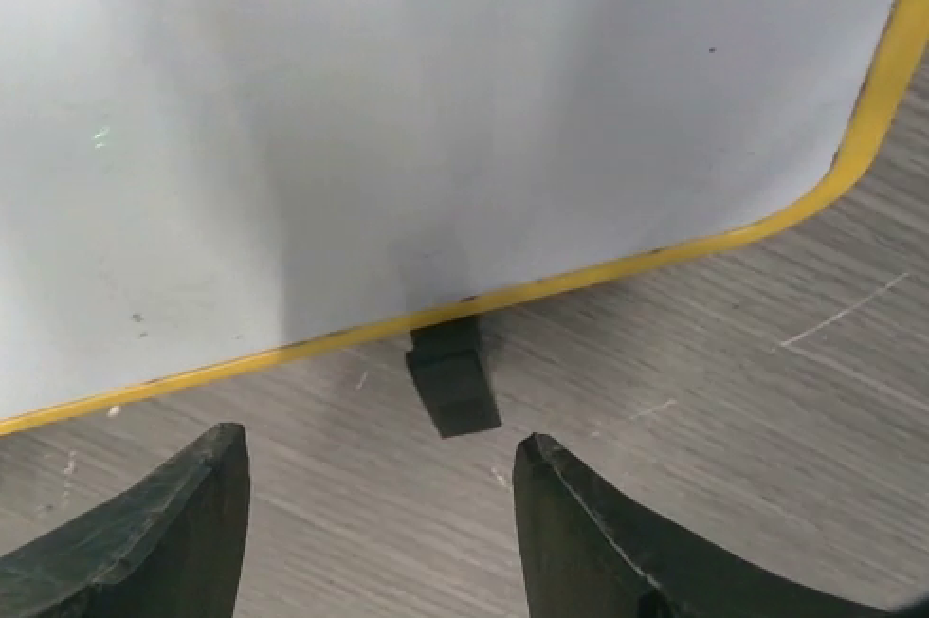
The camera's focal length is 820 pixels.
With respect to the fingers, the whiteboard at pixel <55, 143> is located on the left.
